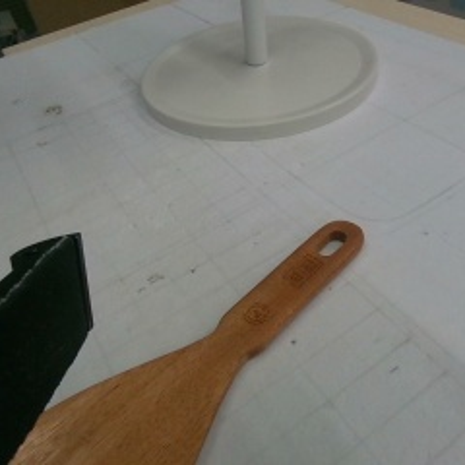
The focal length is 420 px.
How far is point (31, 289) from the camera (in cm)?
7.1
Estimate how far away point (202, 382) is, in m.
0.178
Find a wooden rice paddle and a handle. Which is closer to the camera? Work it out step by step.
Wooden rice paddle: pixel (132, 421), depth ≈ 17.1 cm
Handle: pixel (258, 316), depth ≈ 19.6 cm
Comparison: 17.1 < 19.6
Closer to the camera: wooden rice paddle
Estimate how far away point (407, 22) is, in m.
0.426
